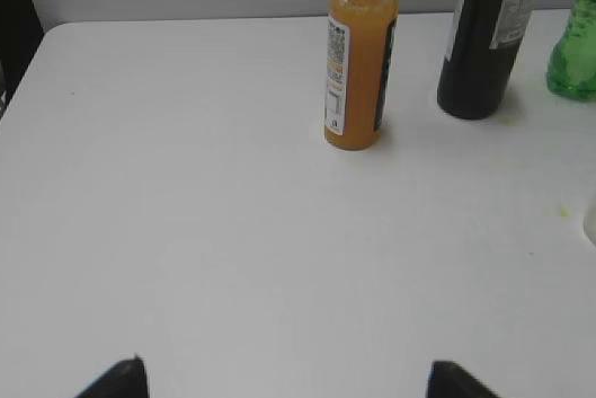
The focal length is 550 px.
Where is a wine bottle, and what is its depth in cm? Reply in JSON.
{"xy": [489, 27], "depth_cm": 45.1}
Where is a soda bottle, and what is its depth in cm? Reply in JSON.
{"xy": [586, 56], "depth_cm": 50.5}
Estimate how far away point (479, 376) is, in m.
0.36
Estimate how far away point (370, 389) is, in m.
0.35
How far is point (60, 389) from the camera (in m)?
0.36
